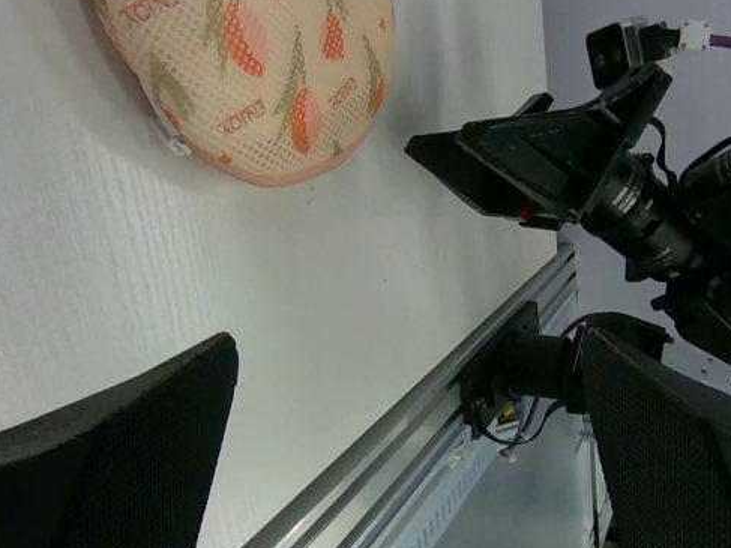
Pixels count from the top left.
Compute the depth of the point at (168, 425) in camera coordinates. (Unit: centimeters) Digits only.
11.2

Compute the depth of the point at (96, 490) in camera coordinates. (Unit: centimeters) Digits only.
8.8

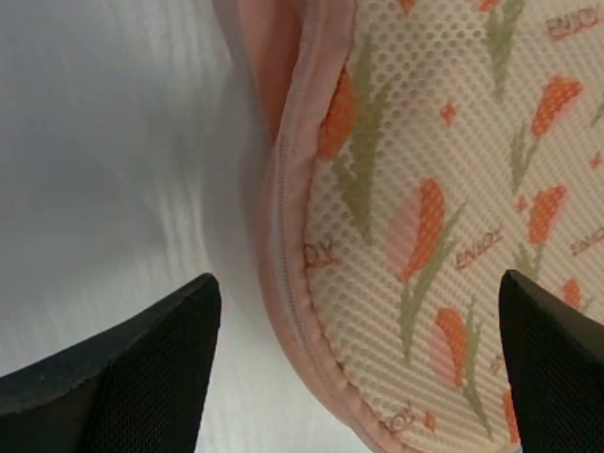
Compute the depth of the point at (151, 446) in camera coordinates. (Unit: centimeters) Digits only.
10.6

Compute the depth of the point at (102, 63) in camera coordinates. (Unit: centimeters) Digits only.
13.8

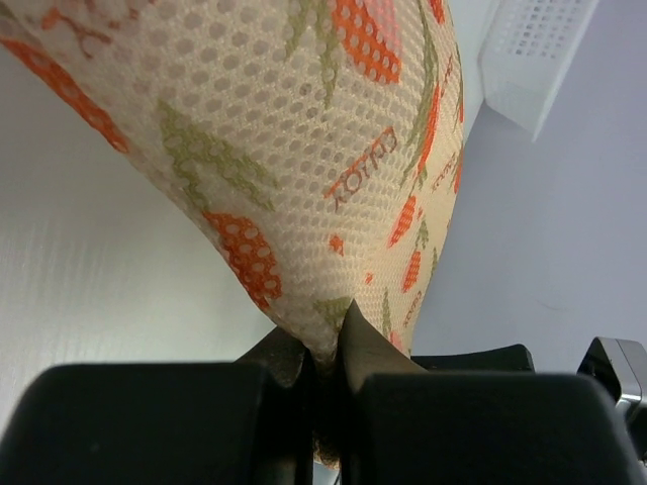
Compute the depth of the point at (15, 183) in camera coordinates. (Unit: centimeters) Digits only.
11.9

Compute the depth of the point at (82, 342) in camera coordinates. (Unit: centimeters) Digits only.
16.4

